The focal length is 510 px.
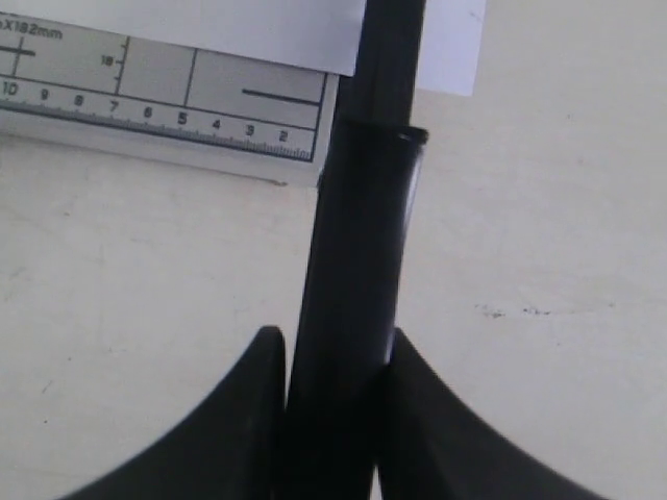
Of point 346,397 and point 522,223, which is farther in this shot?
point 522,223

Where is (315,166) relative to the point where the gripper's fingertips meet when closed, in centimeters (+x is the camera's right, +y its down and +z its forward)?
(-0.4, -5.1, 3.5)

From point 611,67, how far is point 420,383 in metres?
0.17

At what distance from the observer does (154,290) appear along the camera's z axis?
18.6cm

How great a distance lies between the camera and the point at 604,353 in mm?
191

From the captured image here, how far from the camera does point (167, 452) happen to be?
7.0 centimetres

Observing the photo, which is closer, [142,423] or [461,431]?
[461,431]

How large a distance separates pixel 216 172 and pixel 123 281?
0.05 m

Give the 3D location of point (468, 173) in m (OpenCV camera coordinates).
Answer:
(0.053, -0.018, 0.194)

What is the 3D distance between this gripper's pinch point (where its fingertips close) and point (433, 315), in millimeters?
79

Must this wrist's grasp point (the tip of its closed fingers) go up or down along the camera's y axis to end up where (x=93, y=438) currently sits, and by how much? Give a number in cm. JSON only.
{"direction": "down", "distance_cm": 4.1}

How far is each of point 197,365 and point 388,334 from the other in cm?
10.4

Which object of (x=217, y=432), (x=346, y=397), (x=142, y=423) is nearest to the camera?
(x=217, y=432)

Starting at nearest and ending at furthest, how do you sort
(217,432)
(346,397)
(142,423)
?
1. (217,432)
2. (346,397)
3. (142,423)

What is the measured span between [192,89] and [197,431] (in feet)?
0.35

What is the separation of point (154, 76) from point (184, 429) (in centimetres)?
11.2

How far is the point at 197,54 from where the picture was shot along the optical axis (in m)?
0.16

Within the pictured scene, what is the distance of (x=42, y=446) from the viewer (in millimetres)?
180

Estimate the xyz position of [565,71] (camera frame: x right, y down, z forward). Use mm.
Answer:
(91, -57, 199)

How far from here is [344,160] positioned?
4.04 inches

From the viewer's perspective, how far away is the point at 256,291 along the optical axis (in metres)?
0.19

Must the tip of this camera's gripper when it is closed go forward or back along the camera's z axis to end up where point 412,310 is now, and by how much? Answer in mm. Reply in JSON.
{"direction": "forward", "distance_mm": 69}

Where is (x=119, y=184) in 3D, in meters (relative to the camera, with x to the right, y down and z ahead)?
(-0.076, -0.013, 0.188)

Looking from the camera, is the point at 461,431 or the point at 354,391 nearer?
the point at 461,431

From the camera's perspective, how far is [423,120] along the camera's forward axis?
195mm

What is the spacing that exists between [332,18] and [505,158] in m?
0.09

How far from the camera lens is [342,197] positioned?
101mm
